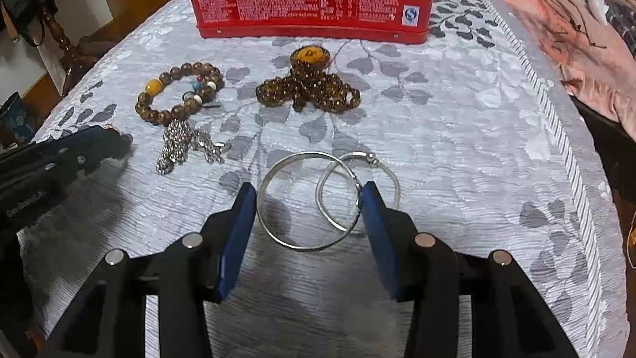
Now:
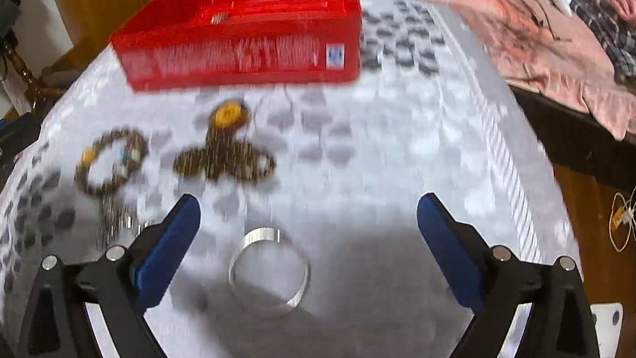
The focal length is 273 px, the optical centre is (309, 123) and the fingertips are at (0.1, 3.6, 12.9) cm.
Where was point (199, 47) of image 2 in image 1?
out of view
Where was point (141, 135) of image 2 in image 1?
[217, 69]
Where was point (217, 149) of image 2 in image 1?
[303, 81]
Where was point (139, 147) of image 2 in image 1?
[214, 79]
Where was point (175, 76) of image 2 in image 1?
[252, 22]
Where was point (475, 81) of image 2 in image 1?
[525, 58]
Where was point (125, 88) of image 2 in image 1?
[192, 35]
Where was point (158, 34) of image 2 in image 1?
out of view
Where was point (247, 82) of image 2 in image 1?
[324, 35]
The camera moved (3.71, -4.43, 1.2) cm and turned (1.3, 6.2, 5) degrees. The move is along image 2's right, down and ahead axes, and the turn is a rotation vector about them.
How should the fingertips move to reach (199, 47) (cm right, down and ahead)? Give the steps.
Match in image 1: out of view, so can't triangulate
Estimated depth: about 21.5 cm
Right of the camera: about -9.4 cm
Down from the camera: about -6.6 cm
Offset = (right, down, depth) - fingertips = (-9.4, -6.6, 21.5) - (0.1, 3.6, 12.9) = (-9.5, -10.2, 8.6) cm
Between the fingers? no
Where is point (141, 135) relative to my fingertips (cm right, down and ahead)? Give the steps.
Match in image 1: (217, 69)
Lens distortion: too large to triangulate
Estimated depth: about 20.2 cm
Right of the camera: about -14.3 cm
Down from the camera: about 1.0 cm
Offset = (right, down, depth) - fingertips = (-14.3, 1.0, 20.2) - (0.1, 3.6, 12.9) = (-14.4, -2.6, 7.3) cm
Between the fingers? no
